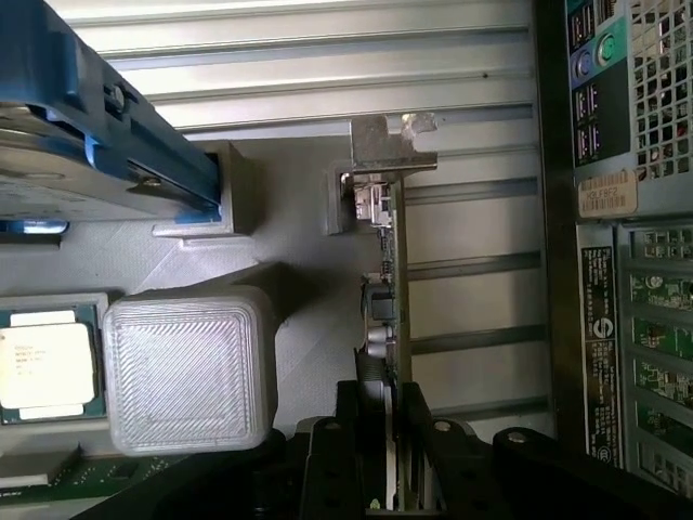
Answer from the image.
Operator: What distance is the grey ribbed block at (x=188, y=367) from the camera at (metres)? Leave out the unit.
Robot: 0.073
Operator: Depth reading at point (x=587, y=146) (metres)? Leave out the unit.
Robot: 0.198
Operator: which one closer to camera, the CPU chip at (x=44, y=363) or the gpu at (x=396, y=272)?
Robot: gpu
Operator: What's farther from the viewpoint: point (x=274, y=99) or point (x=613, y=208)?
Robot: point (x=274, y=99)
